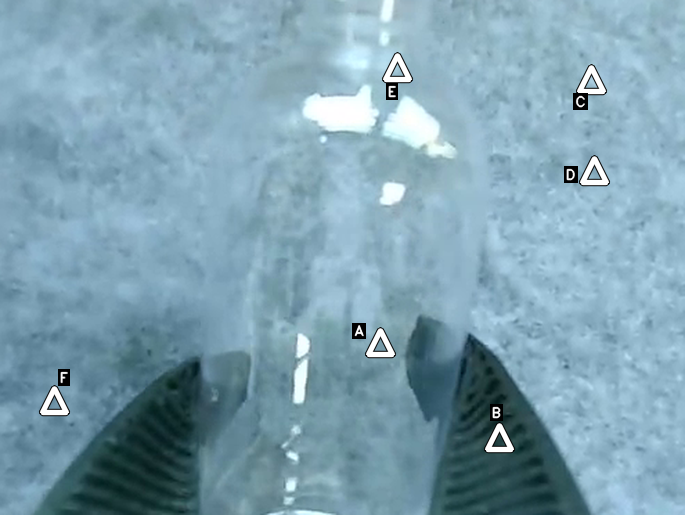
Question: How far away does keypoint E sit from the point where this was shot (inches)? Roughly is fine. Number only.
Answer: 5

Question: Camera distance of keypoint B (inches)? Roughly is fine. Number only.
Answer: 4

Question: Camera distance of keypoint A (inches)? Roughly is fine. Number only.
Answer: 5

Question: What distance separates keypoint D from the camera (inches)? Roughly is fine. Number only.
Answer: 6

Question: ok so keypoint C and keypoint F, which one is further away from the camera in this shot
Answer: keypoint C

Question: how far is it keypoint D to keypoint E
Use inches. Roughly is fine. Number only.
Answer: 2

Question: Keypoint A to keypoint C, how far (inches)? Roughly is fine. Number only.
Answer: 4

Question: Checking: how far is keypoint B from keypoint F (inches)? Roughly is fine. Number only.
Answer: 3

